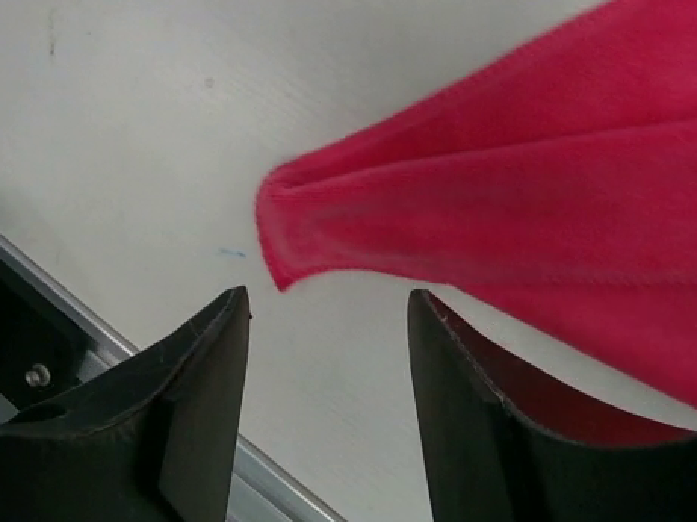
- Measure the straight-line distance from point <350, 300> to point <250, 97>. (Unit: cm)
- 10.2 cm
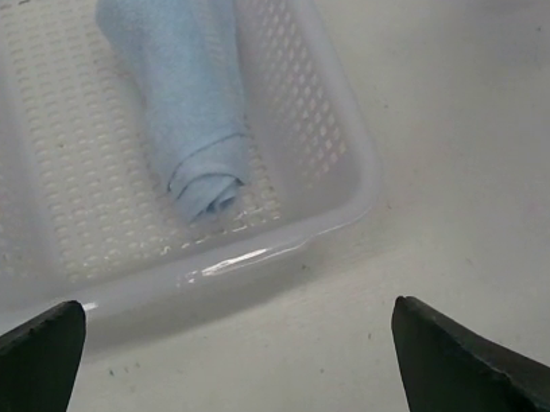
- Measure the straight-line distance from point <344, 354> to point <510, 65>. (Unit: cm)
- 30.3 cm
